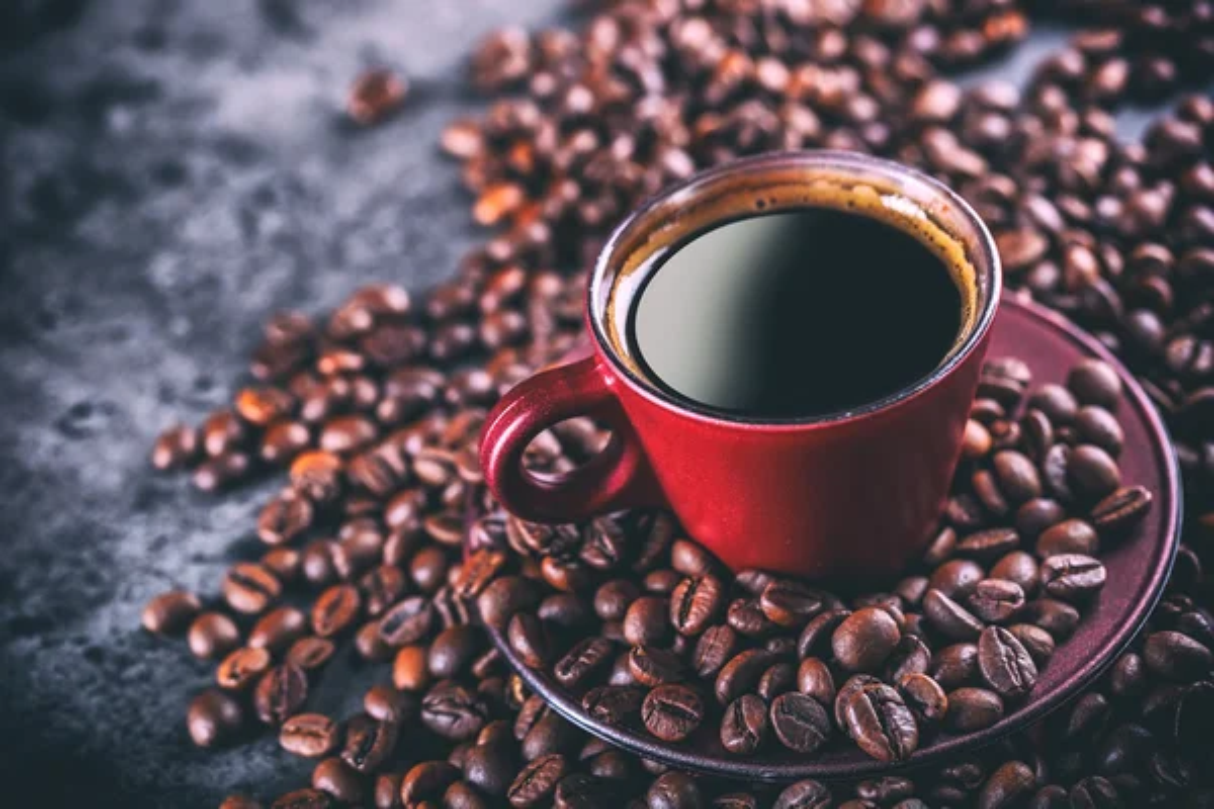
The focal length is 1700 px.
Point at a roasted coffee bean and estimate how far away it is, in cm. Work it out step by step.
Location: (881, 723)
Edge pixels: (856, 692), (907, 755)
Size in pixels = √((907 − 856)² + (755 − 692)²) = 81 px
Real size ≈ 1.3 cm
Depth = focal length × real size ÷ size in pixels = 1700 × 1.3 ÷ 81 = 27.3 cm
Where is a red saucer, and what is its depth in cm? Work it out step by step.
Location: (1073, 654)
Edge pixels: (684, 769), (1170, 454)
Size in pixels = √((1170 − 684)² + (769 − 454)²) = 579 px
Real size ≈ 9.9 cm
Depth = focal length × real size ÷ size in pixels = 1700 × 9.9 ÷ 579 = 29.1 cm
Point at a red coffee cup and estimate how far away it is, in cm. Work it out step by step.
Location: (757, 464)
Edge pixels: (490, 488), (992, 318)
Size in pixels = √((992 − 490)² + (488 − 318)²) = 530 px
Real size ≈ 8.7 cm
Depth = focal length × real size ÷ size in pixels = 1700 × 8.7 ÷ 530 = 27.9 cm
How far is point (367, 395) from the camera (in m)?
0.38
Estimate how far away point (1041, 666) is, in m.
0.28
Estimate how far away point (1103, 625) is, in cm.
28.3
